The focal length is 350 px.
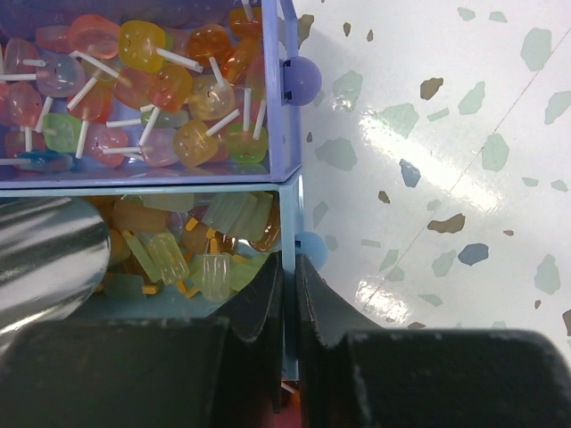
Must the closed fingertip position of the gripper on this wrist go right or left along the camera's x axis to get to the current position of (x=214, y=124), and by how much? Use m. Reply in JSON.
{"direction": "left", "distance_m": 0.035}

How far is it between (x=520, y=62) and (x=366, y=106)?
0.243 ft

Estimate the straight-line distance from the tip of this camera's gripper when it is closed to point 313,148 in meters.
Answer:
0.066

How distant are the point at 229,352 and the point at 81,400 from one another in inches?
0.57

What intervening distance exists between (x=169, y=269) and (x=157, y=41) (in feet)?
0.362

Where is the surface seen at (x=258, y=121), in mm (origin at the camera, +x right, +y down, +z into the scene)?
(-15, -44, 158)

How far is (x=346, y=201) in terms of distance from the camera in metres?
0.189

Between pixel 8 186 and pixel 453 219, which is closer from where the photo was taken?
pixel 8 186

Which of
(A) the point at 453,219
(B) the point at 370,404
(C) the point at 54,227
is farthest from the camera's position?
(A) the point at 453,219

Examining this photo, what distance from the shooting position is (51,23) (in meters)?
0.160

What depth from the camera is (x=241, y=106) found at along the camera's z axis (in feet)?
0.519

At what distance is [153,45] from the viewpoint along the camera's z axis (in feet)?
0.500

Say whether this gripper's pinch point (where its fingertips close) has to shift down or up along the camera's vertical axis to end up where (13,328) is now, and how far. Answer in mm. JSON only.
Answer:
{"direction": "down", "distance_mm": 28}

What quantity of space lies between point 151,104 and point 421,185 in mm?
140

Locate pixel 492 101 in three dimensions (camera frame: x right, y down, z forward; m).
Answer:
(0.098, -0.058, 0.170)

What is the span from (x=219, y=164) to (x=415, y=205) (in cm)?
10.3

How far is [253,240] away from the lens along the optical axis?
0.568ft

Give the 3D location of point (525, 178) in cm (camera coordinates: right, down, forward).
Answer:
(11.8, -2.1, 17.6)

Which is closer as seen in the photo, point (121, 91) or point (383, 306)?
point (121, 91)

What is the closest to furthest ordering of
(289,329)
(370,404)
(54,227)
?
(370,404) < (289,329) < (54,227)

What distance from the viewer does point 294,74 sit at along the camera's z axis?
0.121m

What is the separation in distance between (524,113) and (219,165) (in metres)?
0.149

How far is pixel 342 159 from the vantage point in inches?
7.25

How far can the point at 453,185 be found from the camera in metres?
0.181

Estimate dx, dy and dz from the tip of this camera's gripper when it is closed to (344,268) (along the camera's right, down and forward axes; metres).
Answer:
(0.031, 0.010, 0.049)

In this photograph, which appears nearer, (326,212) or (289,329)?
(289,329)

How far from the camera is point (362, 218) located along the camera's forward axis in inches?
7.50
